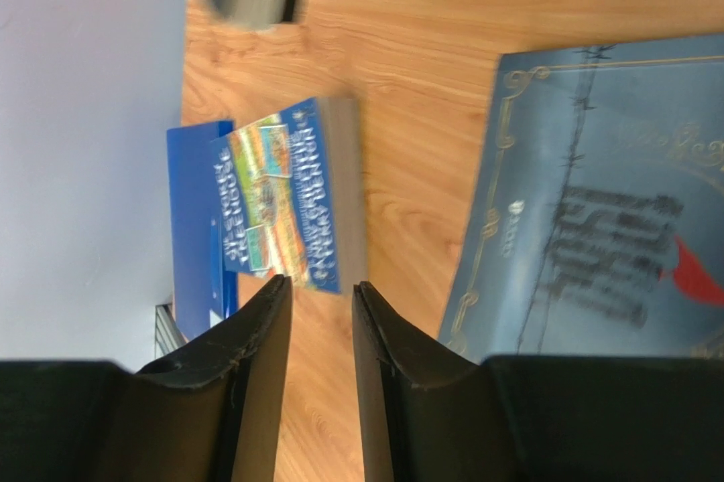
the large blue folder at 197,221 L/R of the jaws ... left
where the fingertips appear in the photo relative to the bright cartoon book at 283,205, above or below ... below
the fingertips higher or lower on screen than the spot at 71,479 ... higher
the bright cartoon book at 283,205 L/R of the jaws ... left
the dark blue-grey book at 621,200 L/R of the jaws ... right
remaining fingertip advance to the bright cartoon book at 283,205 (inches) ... 5.9
